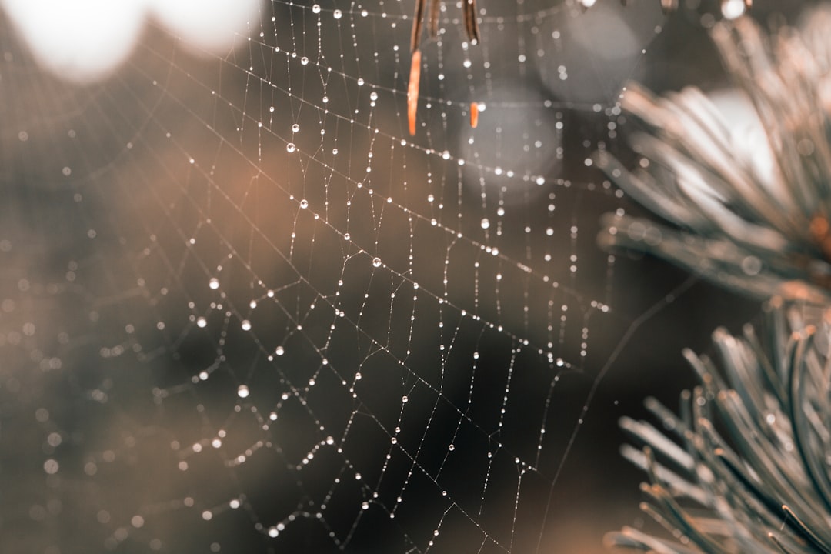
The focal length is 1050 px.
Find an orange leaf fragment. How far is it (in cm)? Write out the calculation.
Pixel: (414, 90)
Edges: (411, 135), (416, 49)
Apparent span = √((416 − 411)² + (135 − 49)²) = 86 px
Real span ≈ 1.4 cm
Depth = focal length × real span ÷ apparent span = 1050 × 1.4 ÷ 86 = 17.1 cm
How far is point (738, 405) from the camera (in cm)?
20.0
